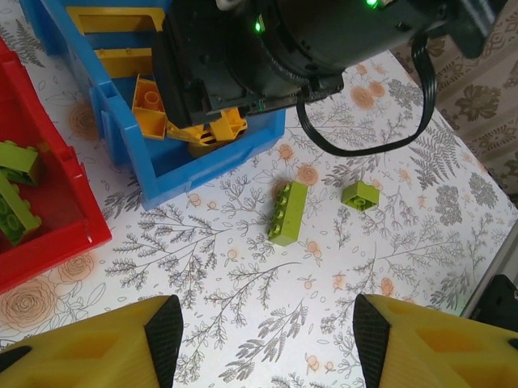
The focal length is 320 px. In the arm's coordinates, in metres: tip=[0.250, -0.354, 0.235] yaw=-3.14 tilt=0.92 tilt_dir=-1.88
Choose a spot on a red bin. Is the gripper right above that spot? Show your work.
Red bin: pixel (48, 243)
Where the gripper would land: (176, 323)
Offset right in the picture ~ -0.102 m
Offset up in the picture ~ 0.053 m
Picture right, in the arm's axes = (cos(yaw), sin(yaw)) = (cos(-3.14), sin(-3.14)) = (-1.000, -0.002)
Picture up, in the arm's axes = (-sin(yaw), cos(yaw)) = (0.002, -1.000)
Move = offset right * picture right + offset up * picture up = -0.102 * (-1.000, -0.002) + 0.053 * (0.002, -1.000) = (0.102, -0.053) m
Goal = tip + move = (0.250, -0.354) + (0.102, -0.053) = (0.352, -0.407) m
Length of the move = sqrt(0.102**2 + (-0.053)**2) = 0.115 m
Lined up (within 0.02 m)? 0.115 >= 0.02, so no
